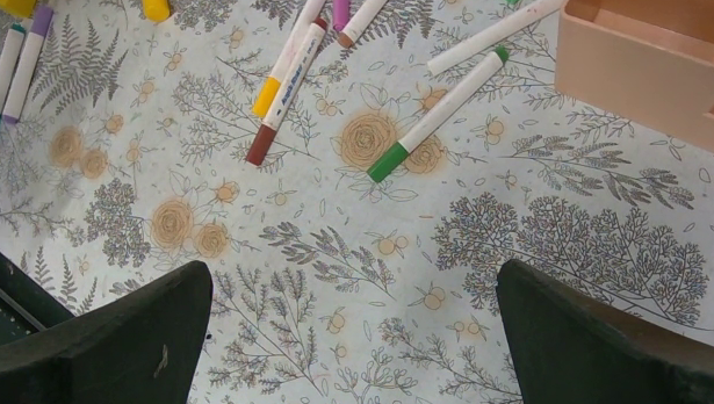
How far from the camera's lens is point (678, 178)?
29.2cm

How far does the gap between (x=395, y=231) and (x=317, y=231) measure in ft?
0.187

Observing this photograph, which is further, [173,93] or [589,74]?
[173,93]

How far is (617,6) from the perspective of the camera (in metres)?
0.311

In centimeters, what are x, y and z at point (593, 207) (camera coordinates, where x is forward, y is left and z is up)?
(30.3, -14.4, -0.3)

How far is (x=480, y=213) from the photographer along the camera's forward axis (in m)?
0.325

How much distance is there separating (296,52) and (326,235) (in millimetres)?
144

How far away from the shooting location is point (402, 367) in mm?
320

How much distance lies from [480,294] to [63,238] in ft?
1.168

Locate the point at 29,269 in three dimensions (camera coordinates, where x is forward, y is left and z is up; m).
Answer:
(0.440, 0.290, -0.060)

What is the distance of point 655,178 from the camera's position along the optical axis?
296 mm

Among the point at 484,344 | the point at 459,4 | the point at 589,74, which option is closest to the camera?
the point at 589,74

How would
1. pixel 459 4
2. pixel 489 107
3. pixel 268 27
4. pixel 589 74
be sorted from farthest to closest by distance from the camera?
pixel 268 27, pixel 459 4, pixel 489 107, pixel 589 74

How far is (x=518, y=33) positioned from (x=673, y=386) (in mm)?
315

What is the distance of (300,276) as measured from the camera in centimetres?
35.6

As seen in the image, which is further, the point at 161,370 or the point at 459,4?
the point at 459,4

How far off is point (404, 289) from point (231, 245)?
137 millimetres

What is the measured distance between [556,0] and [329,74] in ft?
0.542

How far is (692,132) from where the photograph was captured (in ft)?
0.922

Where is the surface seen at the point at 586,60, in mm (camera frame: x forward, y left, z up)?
(270, -124, 76)

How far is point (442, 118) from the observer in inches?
13.43

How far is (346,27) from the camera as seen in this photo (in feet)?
1.225

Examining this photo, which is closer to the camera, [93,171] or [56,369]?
[56,369]
